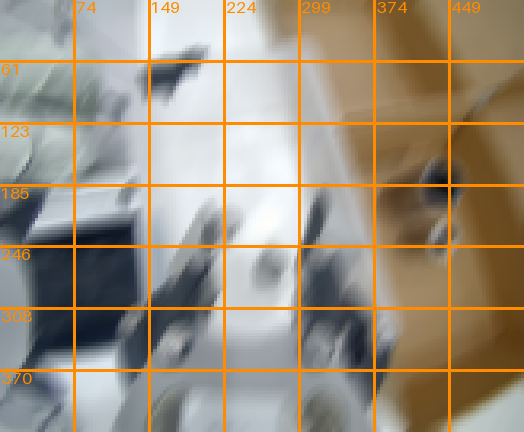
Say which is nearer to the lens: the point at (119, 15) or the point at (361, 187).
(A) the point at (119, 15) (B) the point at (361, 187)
(B)
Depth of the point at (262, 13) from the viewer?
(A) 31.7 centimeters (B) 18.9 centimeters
(A)
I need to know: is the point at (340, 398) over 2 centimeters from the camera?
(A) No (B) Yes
(B)
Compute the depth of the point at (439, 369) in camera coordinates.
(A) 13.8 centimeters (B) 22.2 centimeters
(B)
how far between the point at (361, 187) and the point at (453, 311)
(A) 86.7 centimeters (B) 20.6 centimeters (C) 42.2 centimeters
(B)
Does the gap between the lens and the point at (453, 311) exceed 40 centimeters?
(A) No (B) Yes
(A)
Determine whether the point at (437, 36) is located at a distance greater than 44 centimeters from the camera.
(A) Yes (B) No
(B)
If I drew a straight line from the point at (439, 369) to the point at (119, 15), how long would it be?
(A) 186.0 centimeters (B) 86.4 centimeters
(A)
